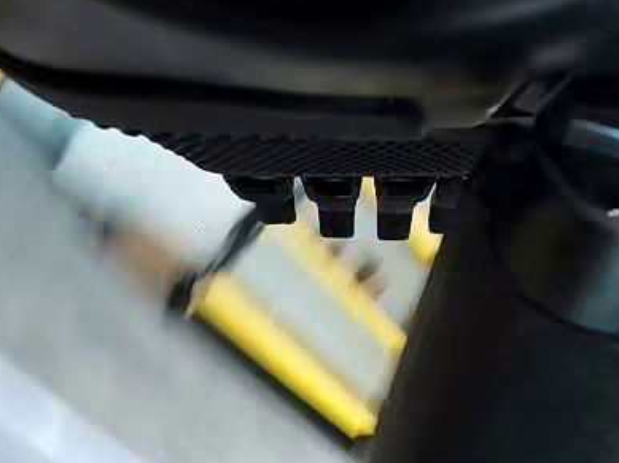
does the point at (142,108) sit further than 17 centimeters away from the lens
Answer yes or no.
No.
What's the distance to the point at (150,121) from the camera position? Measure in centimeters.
7.0 centimeters.
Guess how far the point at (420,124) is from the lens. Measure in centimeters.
6.1 centimeters.
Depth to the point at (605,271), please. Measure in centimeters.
5.7 centimeters.
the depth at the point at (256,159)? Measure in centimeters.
8.5 centimeters.
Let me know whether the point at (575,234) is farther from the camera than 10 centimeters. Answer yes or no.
No.
